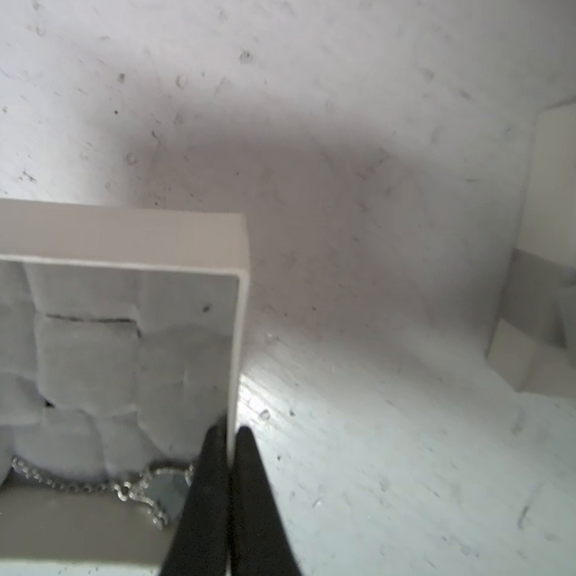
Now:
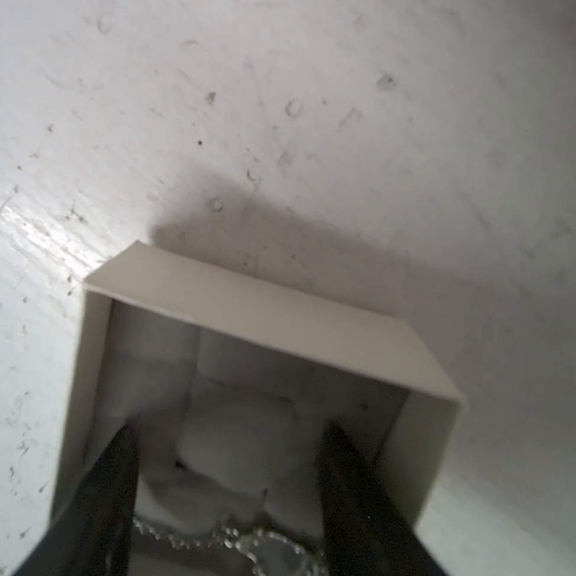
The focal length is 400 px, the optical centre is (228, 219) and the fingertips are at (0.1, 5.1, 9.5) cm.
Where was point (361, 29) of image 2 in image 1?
[224, 20]
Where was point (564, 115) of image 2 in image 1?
[373, 71]
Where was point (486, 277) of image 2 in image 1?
[334, 198]
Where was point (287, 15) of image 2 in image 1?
[171, 13]
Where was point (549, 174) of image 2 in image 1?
[368, 115]
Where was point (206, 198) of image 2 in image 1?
[123, 154]
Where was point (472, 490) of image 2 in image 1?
[347, 375]
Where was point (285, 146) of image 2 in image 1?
[178, 110]
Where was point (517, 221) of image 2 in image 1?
[350, 152]
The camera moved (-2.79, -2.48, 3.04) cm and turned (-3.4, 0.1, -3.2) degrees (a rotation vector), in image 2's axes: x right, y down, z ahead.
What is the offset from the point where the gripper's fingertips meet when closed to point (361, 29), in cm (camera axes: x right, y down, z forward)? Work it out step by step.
In image 1: (224, 20)
Lens distortion: small
With the camera's turn undone = (224, 20) rotated by (3.4, -0.1, 3.2) degrees = (235, -10)
Disparity in x = 235 − 361 = -126 px
Pixels from centre = 235 − 228 = 7 px
Depth = (focal length × move right − pixels from centre × move ahead) / disparity = (400 × (-2.79) − 7 × 3.04) / (-126) = (-1116 − 21.28) / (-126) = -1137.28 / (-126) = 9.0 cm
Right of the camera ≈ 3.0 cm
Down from the camera ≈ -4.0 cm
From the fingertips = (right, down, depth) − fingertips = (3.0, -4.0, 9.0) − (0.1, 5.1, 9.5) = (2.9, -9.1, -0.5) cm
Is that point where the fingertips would close? no
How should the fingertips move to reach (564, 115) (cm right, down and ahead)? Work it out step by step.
In image 1: (373, 71)
Lens distortion: small
With the camera's turn undone = (373, 71) rotated by (3.4, -0.1, 3.2) degrees = (385, 52)
Disparity in x = 385 − 564 = -179 px
Pixels from centre = 385 − 228 = 157 px
Depth = (focal length × move right − pixels from centre × move ahead) / disparity = (400 × (-2.79) − 157 × 3.04) / (-179) = (-1116 − 477.28) / (-179) = -1593.28 / (-179) = 8.9 cm
Right of the camera = (x − centre x) × depth / focal length = (564 − 228) × 8.9 / 400 = 7.5 cm
Down from the camera = (y − centre y) × depth / focal length = (115 − 219) × 8.9 / 400 = -2.3 cm
From the fingertips = (right, down, depth) − fingertips = (7.5, -2.3, 8.9) − (0.1, 5.1, 9.5) = (7.4, -7.4, -0.6) cm
Is that point where the fingertips would close? no
